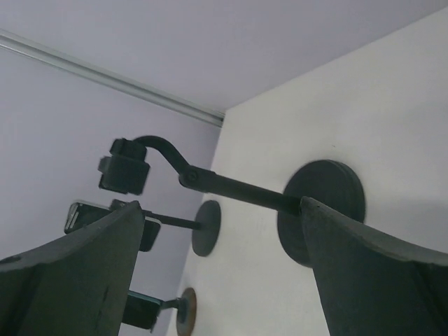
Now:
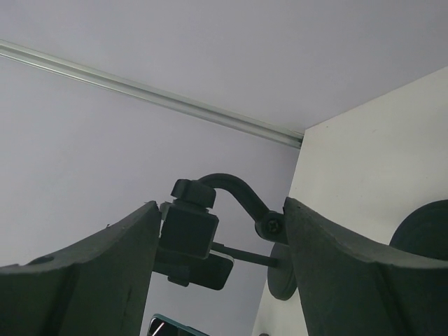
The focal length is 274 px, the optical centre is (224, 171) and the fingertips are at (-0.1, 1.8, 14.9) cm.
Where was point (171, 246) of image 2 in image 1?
[115, 183]
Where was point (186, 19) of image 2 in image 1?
out of view
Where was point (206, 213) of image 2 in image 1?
[140, 161]
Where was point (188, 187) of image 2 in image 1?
[124, 145]
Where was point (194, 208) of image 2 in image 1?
[129, 158]
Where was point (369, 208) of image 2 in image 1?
[270, 169]
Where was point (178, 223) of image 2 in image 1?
[119, 167]
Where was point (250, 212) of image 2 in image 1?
[174, 166]
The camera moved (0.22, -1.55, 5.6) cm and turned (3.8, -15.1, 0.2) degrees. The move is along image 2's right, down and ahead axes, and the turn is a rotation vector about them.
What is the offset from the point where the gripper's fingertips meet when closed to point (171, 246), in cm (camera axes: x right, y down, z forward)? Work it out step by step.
In image 1: (115, 183)
Lens distortion: small
Without the rotation = (115, 183) rotated by (-3.8, 15.1, -0.2) degrees = (192, 200)
Shift in y = 200 - 246 = -46 px
Pixels from centre = 200 - 171 = 29 px
Depth = (focal length · move down - pixels from centre · move ahead) / shift = (274 · (-1.55) - 29 · 5.6) / (-46) = (-424.7 - 162.4) / (-46) = -587.1 / (-46) = 12.8 cm
Right of the camera = (x - centre x) · depth / focal length = (171 - 224) · 12.8 / 274 = -2.5 cm
Down from the camera = (y - centre y) · depth / focal length = (246 - 171) · 12.8 / 274 = 3.5 cm
Offset = (right, down, depth) - fingertips = (-2.5, 3.5, 12.8) - (-0.1, 1.8, 14.9) = (-2.4, 1.7, -2.1) cm
If I closed now, would that point be between the fingertips? maybe
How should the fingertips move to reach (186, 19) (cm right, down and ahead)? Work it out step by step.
In image 1: out of view, so can't triangulate
Depth ≈ 31.2 cm
Right of the camera ≈ -4.4 cm
Down from the camera ≈ -17.5 cm
Offset = (right, down, depth) - fingertips = (-4.4, -17.5, 31.2) - (-0.1, 1.8, 14.9) = (-4.3, -19.3, 16.3) cm
If I closed now, would that point be between the fingertips? no
